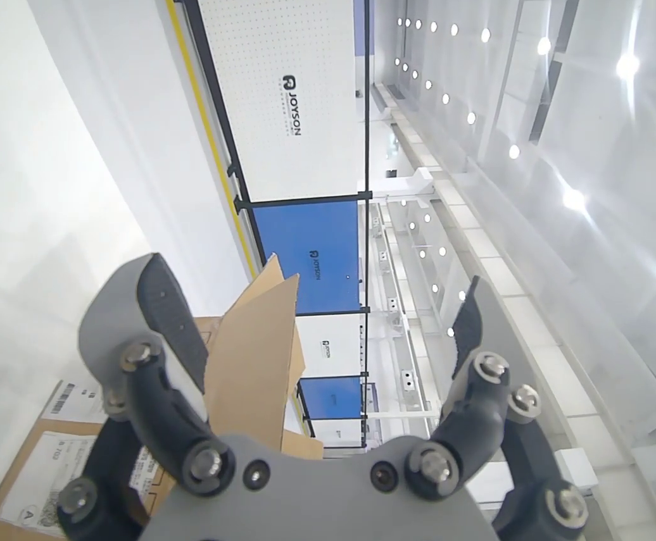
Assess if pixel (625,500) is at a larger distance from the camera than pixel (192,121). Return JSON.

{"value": true}

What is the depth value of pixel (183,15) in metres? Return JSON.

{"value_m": 1.75}

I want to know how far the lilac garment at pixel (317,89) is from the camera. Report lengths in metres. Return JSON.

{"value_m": null}

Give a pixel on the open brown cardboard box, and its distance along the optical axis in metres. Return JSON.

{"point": [259, 341], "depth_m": 0.27}

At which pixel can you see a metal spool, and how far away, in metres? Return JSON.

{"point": null, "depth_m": null}

